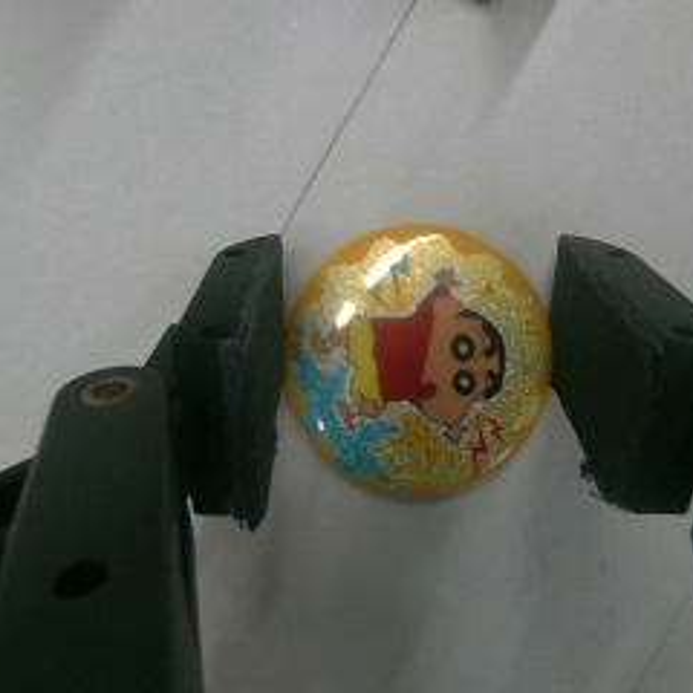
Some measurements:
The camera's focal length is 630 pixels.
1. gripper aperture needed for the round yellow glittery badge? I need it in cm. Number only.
4.0
